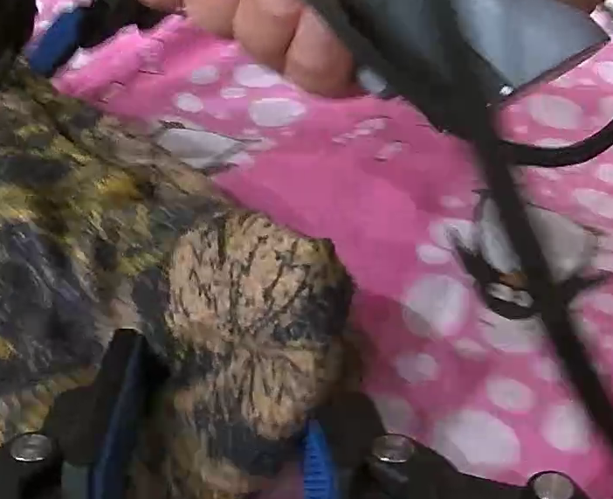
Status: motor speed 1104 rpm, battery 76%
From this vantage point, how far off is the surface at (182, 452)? 4.2 in
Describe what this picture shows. A black and blue gripper is around a bundle of tan, black and yellow patterned fabric on pink cloth with white spots and penguins, with a hand and a dark device near the top.
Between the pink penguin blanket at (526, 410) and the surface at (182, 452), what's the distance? 3.5 in
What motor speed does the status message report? 1104 rpm
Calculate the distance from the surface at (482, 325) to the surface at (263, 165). 4.0 in
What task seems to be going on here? A gripper seems to be handling a bunched or rolled piece of patterned cloth.
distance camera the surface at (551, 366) 5.4 in
